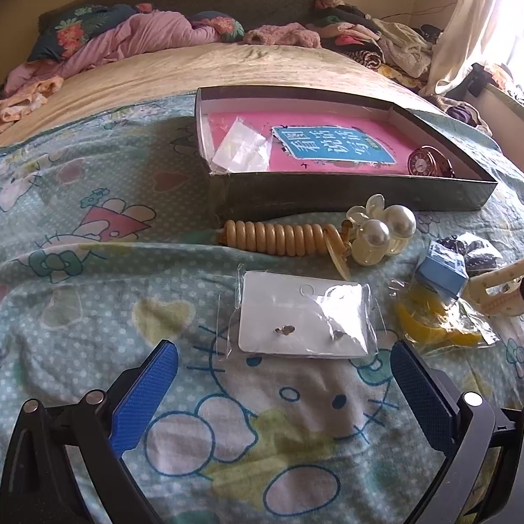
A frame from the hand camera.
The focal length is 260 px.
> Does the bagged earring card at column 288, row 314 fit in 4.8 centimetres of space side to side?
Yes
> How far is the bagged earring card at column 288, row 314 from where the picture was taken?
4.7 inches
